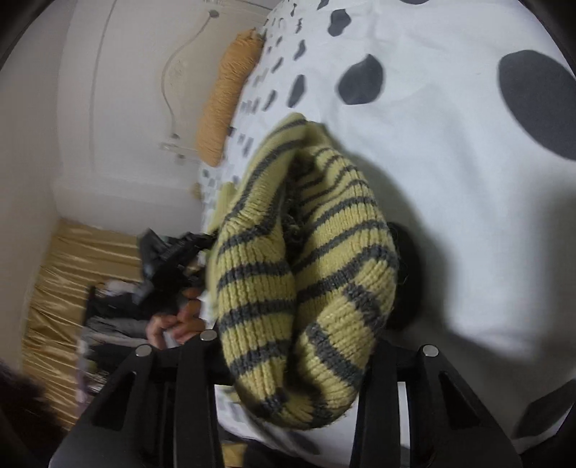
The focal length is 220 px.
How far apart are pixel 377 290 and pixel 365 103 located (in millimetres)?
154

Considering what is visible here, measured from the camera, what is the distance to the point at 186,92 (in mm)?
1395

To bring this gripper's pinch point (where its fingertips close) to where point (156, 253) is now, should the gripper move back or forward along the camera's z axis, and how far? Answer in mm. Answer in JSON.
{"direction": "forward", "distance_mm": 145}

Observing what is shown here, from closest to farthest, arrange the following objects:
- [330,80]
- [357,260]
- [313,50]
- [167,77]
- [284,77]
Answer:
[357,260], [330,80], [313,50], [284,77], [167,77]

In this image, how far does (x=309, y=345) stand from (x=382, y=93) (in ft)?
0.57

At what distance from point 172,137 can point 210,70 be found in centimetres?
72.0

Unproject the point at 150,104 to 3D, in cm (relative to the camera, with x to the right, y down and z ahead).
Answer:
(-114.8, -113.0, 137.5)

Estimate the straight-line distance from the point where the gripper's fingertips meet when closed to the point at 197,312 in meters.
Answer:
0.20

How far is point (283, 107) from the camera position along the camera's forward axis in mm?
347

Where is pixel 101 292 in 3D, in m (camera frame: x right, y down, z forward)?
(-1.482, 0.445, 1.286)

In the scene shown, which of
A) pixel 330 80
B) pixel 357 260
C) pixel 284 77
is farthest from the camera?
pixel 284 77

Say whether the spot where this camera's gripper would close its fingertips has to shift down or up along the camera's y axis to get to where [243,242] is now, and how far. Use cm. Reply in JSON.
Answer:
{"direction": "up", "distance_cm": 3.5}

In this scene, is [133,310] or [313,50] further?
[133,310]

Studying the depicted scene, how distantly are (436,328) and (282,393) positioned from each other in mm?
80

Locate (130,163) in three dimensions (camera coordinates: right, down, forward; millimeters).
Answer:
(-1559, -740, 1741)

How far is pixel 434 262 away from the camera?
0.298 feet

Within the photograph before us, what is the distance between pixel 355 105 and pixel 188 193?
233.3 cm

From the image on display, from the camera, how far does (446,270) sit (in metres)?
0.08

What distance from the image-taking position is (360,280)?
73 mm

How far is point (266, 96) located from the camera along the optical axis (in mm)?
488

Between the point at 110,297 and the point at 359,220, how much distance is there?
1801 mm

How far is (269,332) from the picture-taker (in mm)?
69

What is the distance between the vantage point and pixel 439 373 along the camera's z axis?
0.171ft

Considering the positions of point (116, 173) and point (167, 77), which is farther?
point (116, 173)

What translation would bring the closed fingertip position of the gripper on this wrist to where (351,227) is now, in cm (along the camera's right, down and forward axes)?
(2.7, -4.1, -3.8)

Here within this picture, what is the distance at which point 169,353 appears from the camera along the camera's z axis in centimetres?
7.0

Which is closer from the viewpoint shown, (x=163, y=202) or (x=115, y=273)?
(x=115, y=273)
